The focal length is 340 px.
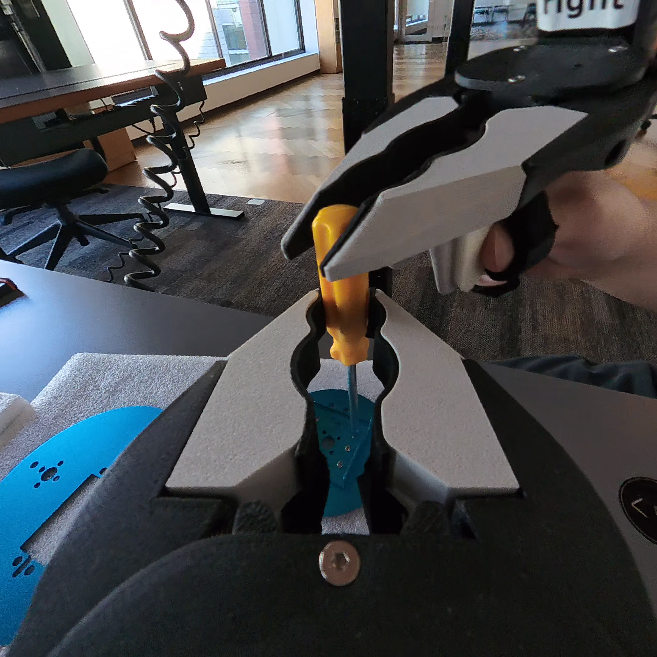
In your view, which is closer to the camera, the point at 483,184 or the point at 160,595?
the point at 160,595

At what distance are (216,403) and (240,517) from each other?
0.030 m

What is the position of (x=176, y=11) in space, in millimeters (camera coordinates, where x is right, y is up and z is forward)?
(-1623, 3457, 3806)

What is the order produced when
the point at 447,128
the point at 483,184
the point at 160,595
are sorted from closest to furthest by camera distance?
1. the point at 160,595
2. the point at 483,184
3. the point at 447,128

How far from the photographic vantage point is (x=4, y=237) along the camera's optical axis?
2203 millimetres

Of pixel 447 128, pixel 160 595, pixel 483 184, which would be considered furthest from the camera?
pixel 447 128

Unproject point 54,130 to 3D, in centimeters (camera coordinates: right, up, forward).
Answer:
(-83.8, 61.6, 111.5)

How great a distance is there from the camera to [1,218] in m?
1.602

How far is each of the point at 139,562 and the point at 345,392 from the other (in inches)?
7.11

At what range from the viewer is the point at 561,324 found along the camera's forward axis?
120.2 cm

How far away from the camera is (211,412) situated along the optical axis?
82 mm

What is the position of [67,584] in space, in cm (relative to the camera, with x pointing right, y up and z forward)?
(-3.9, -3.9, 5.5)

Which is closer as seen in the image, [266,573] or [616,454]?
[266,573]

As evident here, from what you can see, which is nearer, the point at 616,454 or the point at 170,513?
the point at 170,513

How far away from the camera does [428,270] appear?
1529 mm

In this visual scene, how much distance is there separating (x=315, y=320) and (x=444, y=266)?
0.053 meters

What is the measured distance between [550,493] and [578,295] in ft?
5.186

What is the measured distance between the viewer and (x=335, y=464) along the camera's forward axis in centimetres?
19.5

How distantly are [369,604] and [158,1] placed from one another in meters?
5.241

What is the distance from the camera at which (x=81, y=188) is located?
1572 millimetres

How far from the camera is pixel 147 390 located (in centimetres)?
25.9

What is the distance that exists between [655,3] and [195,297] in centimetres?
159.4

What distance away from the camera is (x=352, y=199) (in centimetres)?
12.3
